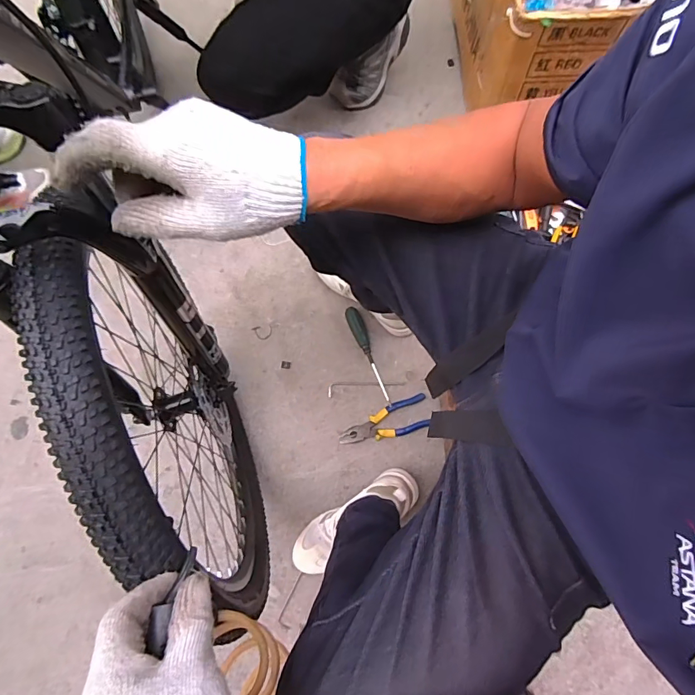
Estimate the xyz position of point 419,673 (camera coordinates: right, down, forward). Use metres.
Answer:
(0.057, 0.255, 0.329)

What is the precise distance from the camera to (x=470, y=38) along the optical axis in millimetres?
1001

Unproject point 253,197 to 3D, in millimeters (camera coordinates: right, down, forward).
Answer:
(-65, -104, 305)

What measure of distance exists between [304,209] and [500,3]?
80.3 centimetres

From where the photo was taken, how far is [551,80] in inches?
33.89

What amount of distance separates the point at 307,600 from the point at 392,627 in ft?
1.74

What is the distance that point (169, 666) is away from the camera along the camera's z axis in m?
0.28

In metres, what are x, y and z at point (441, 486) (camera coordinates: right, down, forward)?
(0.103, 0.150, 0.455)

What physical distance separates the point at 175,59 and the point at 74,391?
3.541ft

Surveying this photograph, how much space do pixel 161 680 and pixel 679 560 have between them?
1.091 feet

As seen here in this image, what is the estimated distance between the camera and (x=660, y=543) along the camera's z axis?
0.26m

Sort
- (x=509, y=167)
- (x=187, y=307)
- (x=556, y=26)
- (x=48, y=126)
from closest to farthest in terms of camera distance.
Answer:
(x=48, y=126), (x=509, y=167), (x=187, y=307), (x=556, y=26)

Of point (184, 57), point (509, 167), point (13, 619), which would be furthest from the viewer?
point (184, 57)

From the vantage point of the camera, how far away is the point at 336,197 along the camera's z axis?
0.33 m

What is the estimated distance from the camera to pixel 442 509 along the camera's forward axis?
42.2 cm

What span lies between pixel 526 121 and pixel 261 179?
0.23m

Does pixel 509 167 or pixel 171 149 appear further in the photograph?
pixel 509 167

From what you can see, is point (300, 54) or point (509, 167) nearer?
point (509, 167)

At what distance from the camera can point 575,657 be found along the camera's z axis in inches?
29.33

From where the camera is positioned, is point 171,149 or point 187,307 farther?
point 187,307

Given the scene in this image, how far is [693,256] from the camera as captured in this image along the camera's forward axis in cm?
20.8

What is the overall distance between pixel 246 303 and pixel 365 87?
600 mm

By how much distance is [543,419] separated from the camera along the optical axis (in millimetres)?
359
